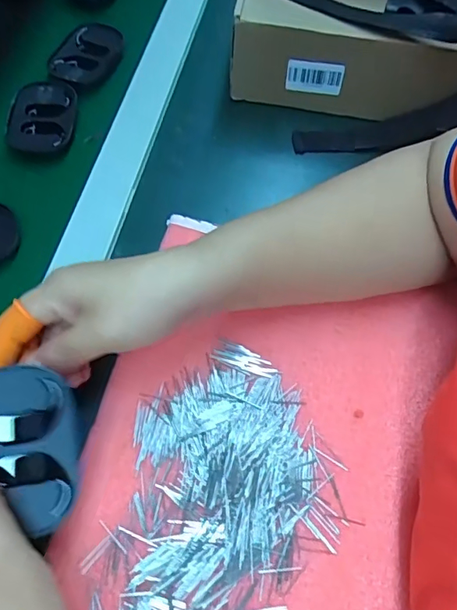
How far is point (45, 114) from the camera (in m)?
0.441
